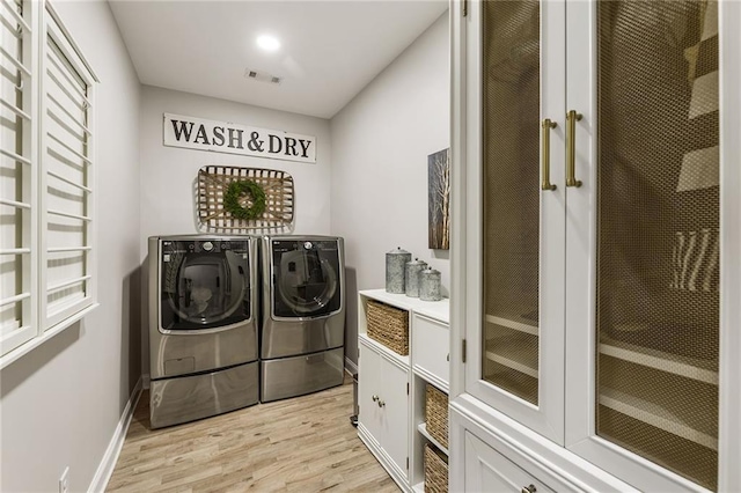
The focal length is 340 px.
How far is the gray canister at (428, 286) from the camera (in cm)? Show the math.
Edges: (429, 266), (429, 301)
Physical size: about 20.2 cm
Size in the image = 301 - 266 = 35 px
Distance from the camera = focal length * physical size / size in the image = 340 * 20.2 / 35 = 196.2 cm
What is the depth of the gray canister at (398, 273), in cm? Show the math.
Edges: (398, 247), (397, 293)
Physical size: about 30.6 cm
Size in the image = sqrt((398 - 397)^2 + (293 - 247)^2) = 46 px
Distance from the camera = focal length * physical size / size in the image = 340 * 30.6 / 46 = 226.2 cm
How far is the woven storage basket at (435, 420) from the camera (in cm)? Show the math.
Edges: (427, 384), (447, 449)
Physical size: about 32.7 cm
Size in the image = sqrt((447 - 427)^2 + (449 - 384)^2) = 68 px
Distance from the camera = focal length * physical size / size in the image = 340 * 32.7 / 68 = 163.5 cm
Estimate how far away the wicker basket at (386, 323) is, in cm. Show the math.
Edges: (367, 299), (408, 355)
Physical size: about 40.6 cm
Size in the image = sqrt((408 - 367)^2 + (355 - 299)^2) = 69 px
Distance from the camera = focal length * physical size / size in the image = 340 * 40.6 / 69 = 200.1 cm
